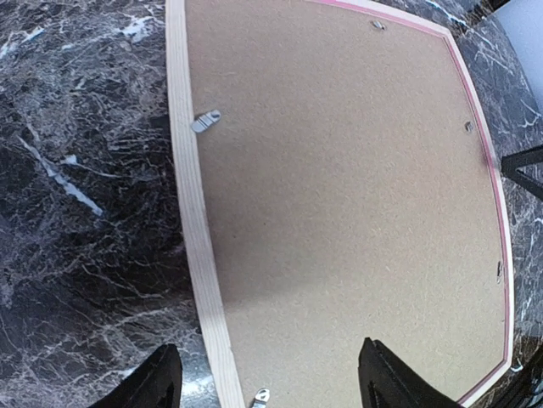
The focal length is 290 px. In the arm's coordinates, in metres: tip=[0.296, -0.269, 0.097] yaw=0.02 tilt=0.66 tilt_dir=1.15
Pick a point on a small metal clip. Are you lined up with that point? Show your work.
Small metal clip: pixel (208, 119)
Spot straight below the gripper: (229, 317)
Offset right in the picture ≈ -0.015 m
Offset up in the picture ≈ 0.120 m
Picture right, in the arm's axes = (cos(yaw), sin(yaw)) = (cos(0.02), sin(0.02)) = (1.000, 0.020)
Picture up, in the arm's axes = (-sin(yaw), cos(yaw)) = (-0.020, 1.000)
Move = offset right × picture right + offset up × picture up = -0.015 × (1.000, 0.020) + 0.120 × (-0.020, 1.000) = (-0.017, 0.120) m
Goal = tip + move = (0.296, -0.269) + (-0.017, 0.120) = (0.279, -0.149) m
Length of the move = √((-0.017)² + 0.120²) = 0.121 m
Lined up (within 0.02 m)? 0.121 ≥ 0.02, so no
